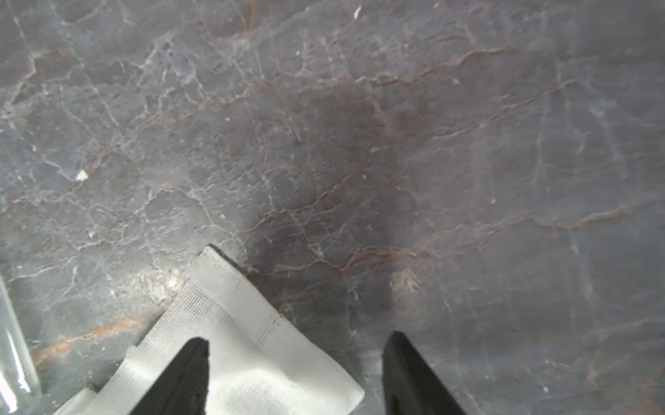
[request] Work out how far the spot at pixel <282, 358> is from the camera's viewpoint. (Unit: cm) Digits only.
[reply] 12.4
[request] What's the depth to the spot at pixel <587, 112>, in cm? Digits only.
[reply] 10.6
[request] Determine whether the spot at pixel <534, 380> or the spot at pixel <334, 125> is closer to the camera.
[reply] spot at pixel <334, 125>
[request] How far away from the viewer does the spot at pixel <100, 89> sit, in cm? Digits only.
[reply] 9.8
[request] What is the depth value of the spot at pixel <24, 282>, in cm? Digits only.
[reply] 11.4
